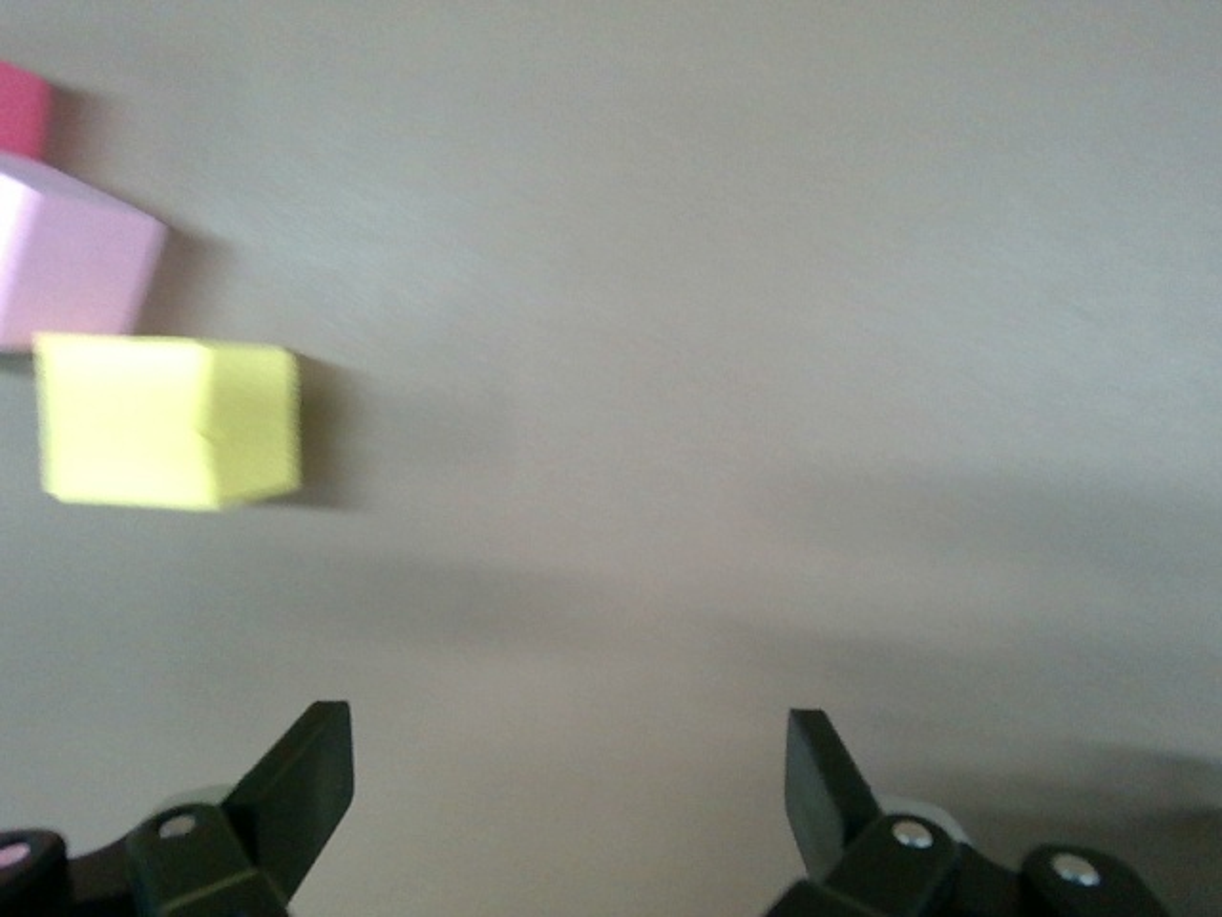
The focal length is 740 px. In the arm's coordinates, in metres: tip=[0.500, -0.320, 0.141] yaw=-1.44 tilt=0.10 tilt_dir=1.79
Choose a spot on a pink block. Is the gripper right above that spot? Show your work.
Pink block: pixel (79, 249)
Going straight down, the gripper lands at: (628, 581)
Error right in the image ≈ -0.204 m
Error up in the image ≈ 0.137 m
Image right, in the arm's axes = (cos(yaw), sin(yaw)) = (cos(-1.44), sin(-1.44)) = (0.130, -0.991)
Image up, in the arm's axes = (-sin(yaw), cos(yaw)) = (0.991, 0.130)
Move = error right × image right + error up × image up = -0.204 × (0.130, -0.991) + 0.137 × (0.991, 0.130) = (0.109, 0.220) m
New position = tip + move = (0.500, -0.320) + (0.109, 0.220) = (0.609, -0.100) m
Distance to move = √(0.109² + 0.220²) = 0.246 m
Lined up (within 0.02 m)? 0.246 ≥ 0.02, so no
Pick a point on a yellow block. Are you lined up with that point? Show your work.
Yellow block: pixel (155, 421)
Going straight down, the gripper lands at: (628, 581)
Error right in the image ≈ -0.161 m
Error up in the image ≈ 0.072 m
Image right, in the arm's axes = (cos(yaw), sin(yaw)) = (cos(-1.44), sin(-1.44)) = (0.130, -0.991)
Image up, in the arm's axes = (-sin(yaw), cos(yaw)) = (0.991, 0.130)
Move = error right × image right + error up × image up = -0.161 × (0.130, -0.991) + 0.072 × (0.991, 0.130) = (0.050, 0.169) m
New position = tip + move = (0.500, -0.320) + (0.050, 0.169) = (0.550, -0.151) m
Distance to move = √(0.050² + 0.169²) = 0.176 m
Lined up (within 0.02 m)? 0.176 ≥ 0.02, so no
